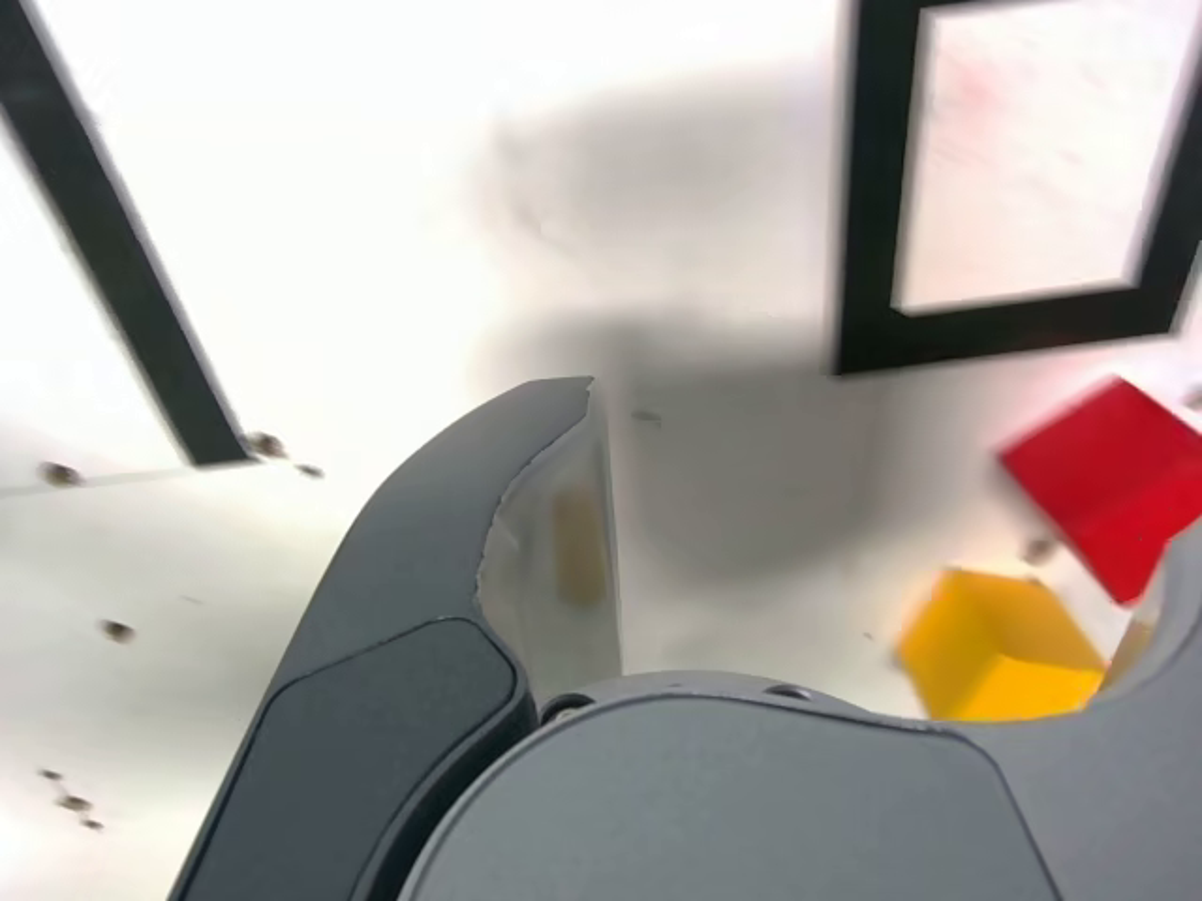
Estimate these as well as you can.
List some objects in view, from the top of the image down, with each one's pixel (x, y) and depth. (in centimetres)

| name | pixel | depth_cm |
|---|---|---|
| black strip | [887, 66] | 16.3 |
| black strip | [36, 102] | 16.2 |
| red cube | [1118, 473] | 19.1 |
| yellow cube | [983, 646] | 22.5 |

